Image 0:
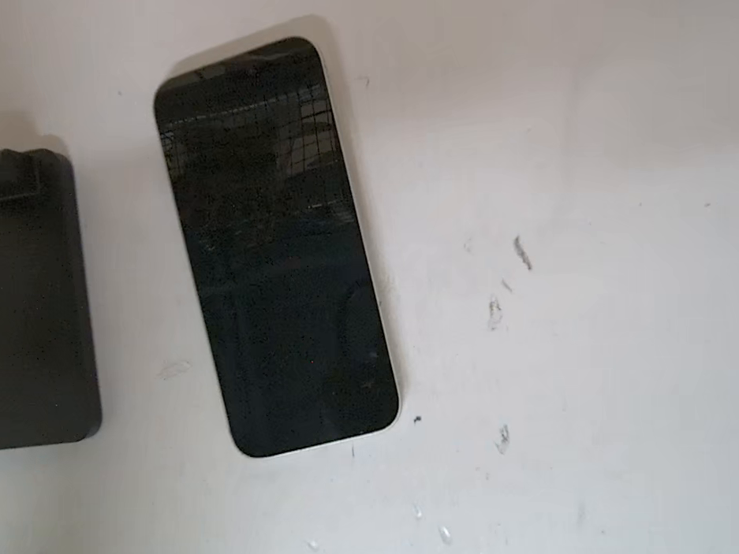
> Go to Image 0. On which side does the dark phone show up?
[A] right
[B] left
B
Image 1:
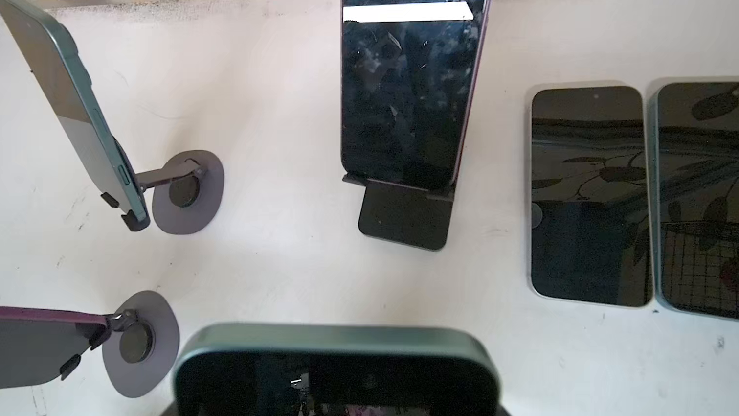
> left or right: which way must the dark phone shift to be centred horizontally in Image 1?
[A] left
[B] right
A
